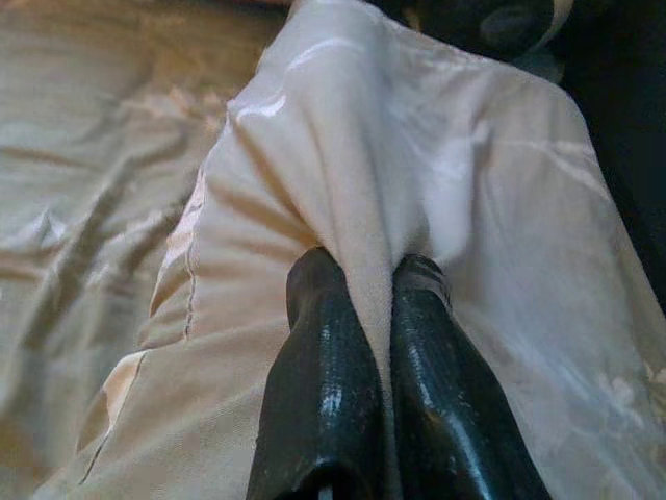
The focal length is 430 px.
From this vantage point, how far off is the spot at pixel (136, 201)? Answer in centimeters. approx. 37.2cm
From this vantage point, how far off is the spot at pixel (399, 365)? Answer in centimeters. approx. 6.2cm
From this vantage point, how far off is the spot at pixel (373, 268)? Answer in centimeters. approx. 7.6cm
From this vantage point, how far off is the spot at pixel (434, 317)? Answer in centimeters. approx. 6.6cm
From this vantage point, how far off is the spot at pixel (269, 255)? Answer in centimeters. approx. 12.6cm
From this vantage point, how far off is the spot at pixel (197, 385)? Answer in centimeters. approx. 10.9cm
